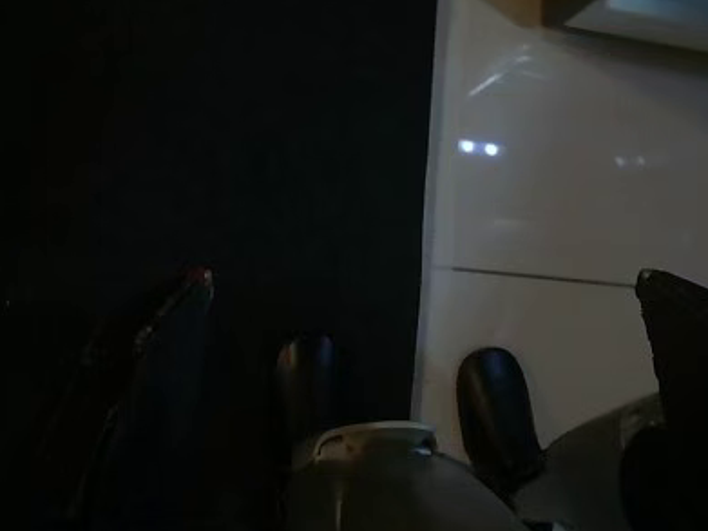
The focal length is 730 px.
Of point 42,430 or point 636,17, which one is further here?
point 636,17

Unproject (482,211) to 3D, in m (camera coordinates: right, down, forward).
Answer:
(0.119, -0.051, 0.669)

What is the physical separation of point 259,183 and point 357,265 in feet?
0.361

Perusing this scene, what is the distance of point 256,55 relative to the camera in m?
0.621

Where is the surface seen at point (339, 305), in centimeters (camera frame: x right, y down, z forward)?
(-1.3, 3.4, 63.6)

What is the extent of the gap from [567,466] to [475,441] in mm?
183

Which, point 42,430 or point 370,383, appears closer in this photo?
point 42,430

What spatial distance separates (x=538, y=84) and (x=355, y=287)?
0.866 ft

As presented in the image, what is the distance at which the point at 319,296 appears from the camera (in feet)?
2.072

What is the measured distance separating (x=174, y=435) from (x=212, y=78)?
55.6 centimetres

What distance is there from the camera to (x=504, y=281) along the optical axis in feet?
2.207

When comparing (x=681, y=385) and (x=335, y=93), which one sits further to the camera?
(x=335, y=93)

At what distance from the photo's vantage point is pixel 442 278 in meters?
0.659

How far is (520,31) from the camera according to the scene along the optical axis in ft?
2.231

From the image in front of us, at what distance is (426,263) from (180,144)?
23.8 cm

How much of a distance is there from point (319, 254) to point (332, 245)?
0.014 meters

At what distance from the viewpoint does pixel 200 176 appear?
2.005 ft

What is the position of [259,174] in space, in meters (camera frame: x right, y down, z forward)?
(-0.080, -0.078, 0.622)

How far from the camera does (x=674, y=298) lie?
0.315ft

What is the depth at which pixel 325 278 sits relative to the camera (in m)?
0.633

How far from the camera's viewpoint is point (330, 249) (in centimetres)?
63.4
